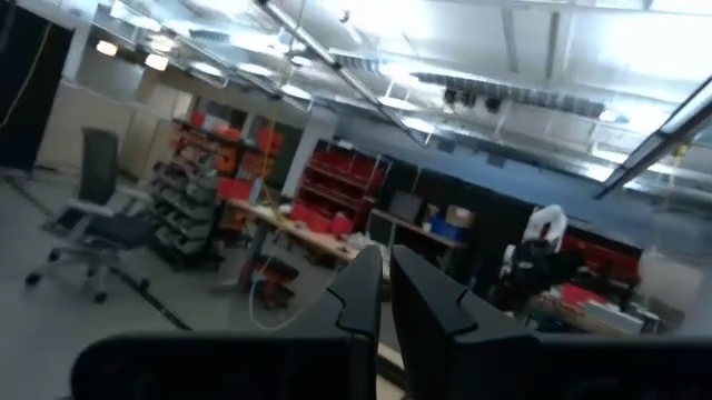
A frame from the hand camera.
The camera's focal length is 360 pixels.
**Would you say point column 106, row 202 lies more than 14 ft from where the camera is? (yes/no)**
no

**how far between point column 127, row 161 and point column 106, row 202**
The distance is about 9.5 ft.

**How much distance lies between point column 67, row 76 and point column 353, row 132, point to point?**
Best guess: 11.9 ft.

**So how far away from us is point column 630, row 190 in this picture?**
Close to 14.5 ft.

